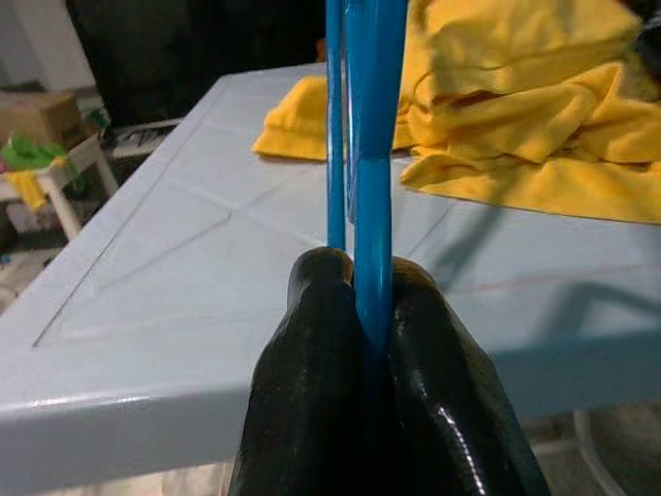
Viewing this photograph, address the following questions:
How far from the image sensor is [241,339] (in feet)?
0.512

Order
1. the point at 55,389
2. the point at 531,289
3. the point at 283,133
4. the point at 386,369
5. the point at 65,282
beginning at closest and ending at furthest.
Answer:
1. the point at 386,369
2. the point at 55,389
3. the point at 531,289
4. the point at 65,282
5. the point at 283,133

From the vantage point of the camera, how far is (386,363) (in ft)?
0.220

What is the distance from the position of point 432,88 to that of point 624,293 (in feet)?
0.479

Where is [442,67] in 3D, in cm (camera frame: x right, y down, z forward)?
(6.4, -10.6, 24.5)

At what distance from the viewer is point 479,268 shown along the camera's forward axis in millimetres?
183

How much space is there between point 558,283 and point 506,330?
0.038 metres

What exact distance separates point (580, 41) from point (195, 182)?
10.37 inches

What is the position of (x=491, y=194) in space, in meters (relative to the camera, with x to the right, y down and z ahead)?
(0.087, -0.029, 0.231)

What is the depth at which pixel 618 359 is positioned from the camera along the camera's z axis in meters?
0.142

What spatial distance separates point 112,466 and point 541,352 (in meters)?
0.152

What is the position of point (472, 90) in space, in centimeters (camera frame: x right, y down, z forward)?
(8.0, -9.0, 23.8)

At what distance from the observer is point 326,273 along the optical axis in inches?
3.02

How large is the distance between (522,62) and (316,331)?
9.97 inches

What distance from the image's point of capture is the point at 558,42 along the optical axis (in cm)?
24.5

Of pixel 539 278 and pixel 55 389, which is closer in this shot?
pixel 55 389

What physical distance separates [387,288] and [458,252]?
0.133 m

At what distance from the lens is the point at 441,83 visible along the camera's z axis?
0.239 meters

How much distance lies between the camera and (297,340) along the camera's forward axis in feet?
0.204

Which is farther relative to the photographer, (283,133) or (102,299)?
(283,133)

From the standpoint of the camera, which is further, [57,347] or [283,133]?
[283,133]

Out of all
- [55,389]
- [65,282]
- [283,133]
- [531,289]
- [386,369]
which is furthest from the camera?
[283,133]

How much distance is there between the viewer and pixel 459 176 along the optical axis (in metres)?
0.252
